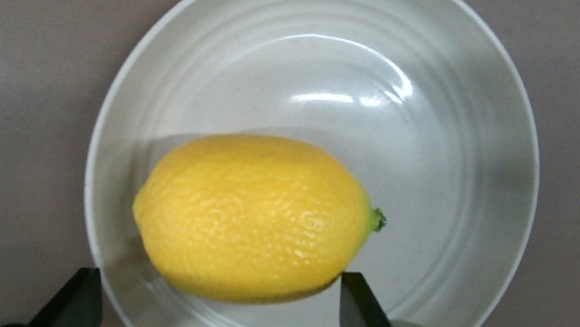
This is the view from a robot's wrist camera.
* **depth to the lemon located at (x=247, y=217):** 13.2 cm
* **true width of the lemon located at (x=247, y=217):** 5.9 cm
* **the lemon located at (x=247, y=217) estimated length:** 9.8 cm
